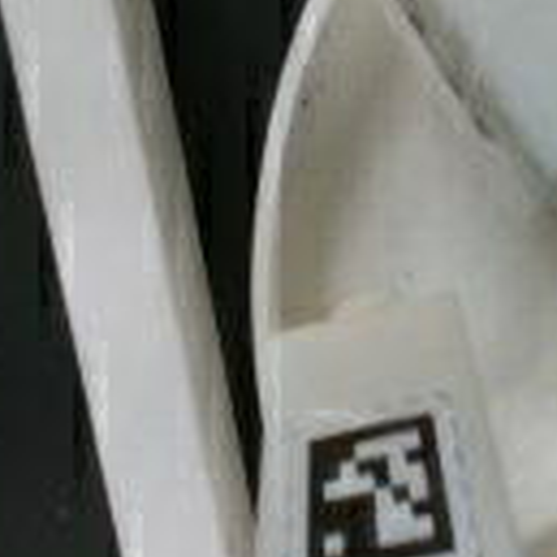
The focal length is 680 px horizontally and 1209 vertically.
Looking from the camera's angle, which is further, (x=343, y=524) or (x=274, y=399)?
(x=274, y=399)

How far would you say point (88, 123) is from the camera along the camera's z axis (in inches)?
5.14

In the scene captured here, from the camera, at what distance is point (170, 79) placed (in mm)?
160

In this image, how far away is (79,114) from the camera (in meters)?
0.131

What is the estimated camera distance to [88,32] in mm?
129

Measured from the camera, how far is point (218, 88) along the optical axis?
158 millimetres

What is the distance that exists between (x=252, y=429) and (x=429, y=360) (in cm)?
6.1

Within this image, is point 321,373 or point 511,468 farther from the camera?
point 511,468

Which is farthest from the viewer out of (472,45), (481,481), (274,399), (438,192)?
(438,192)

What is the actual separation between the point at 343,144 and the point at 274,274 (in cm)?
2.6

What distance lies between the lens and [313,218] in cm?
14.9

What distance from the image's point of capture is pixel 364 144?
0.147 metres

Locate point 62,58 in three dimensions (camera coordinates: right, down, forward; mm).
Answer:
(-40, -23, 130)

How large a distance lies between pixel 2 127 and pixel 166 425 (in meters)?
0.063

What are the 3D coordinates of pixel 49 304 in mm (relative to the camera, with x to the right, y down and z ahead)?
(-56, 4, 167)

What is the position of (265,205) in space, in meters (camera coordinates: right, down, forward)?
(-0.002, -0.008, 0.128)

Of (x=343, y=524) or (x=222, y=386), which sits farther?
(x=222, y=386)

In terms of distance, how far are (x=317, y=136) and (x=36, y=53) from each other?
0.057m

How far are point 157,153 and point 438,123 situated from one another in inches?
2.30

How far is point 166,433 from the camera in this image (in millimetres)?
135

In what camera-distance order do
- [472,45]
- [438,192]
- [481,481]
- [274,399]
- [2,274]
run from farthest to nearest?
[2,274] > [438,192] > [274,399] > [481,481] > [472,45]

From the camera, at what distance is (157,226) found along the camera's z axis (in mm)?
132

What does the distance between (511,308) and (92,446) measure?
10.1cm
